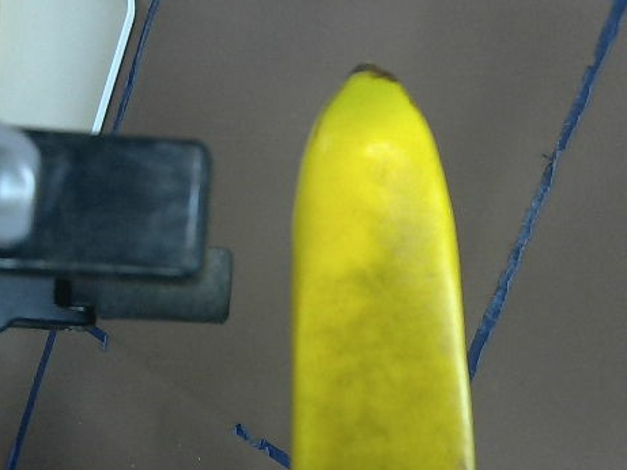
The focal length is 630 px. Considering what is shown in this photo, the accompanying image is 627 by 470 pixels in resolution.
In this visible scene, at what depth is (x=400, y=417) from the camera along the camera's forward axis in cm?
11.2

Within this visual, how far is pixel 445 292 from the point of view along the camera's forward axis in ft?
0.39

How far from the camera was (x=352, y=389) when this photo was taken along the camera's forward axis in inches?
4.48

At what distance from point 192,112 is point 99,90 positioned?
123mm

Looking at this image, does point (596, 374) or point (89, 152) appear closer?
point (89, 152)

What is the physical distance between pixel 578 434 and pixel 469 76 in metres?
0.25

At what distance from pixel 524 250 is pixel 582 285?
4.2cm

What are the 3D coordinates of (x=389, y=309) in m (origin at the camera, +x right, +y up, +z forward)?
(0.014, -0.014, 0.116)

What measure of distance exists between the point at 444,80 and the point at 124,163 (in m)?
0.38

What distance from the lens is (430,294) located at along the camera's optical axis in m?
0.12

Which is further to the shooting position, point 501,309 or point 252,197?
point 252,197

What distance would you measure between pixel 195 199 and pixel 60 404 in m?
0.61

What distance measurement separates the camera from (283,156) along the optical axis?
0.52 meters

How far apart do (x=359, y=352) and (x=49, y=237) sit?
0.184 ft

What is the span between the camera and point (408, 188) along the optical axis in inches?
4.73

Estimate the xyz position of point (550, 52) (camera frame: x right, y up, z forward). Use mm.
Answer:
(156, 120, 412)

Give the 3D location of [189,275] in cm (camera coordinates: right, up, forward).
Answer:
(-2.0, -0.7, 10.3)

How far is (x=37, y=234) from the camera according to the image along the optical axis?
3.87 inches

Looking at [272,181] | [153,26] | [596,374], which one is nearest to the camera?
[596,374]

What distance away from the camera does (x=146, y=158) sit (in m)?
0.10

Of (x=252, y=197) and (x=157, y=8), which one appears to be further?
(x=157, y=8)

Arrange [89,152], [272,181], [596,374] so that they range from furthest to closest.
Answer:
[272,181] → [596,374] → [89,152]

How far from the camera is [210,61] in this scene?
0.56 m
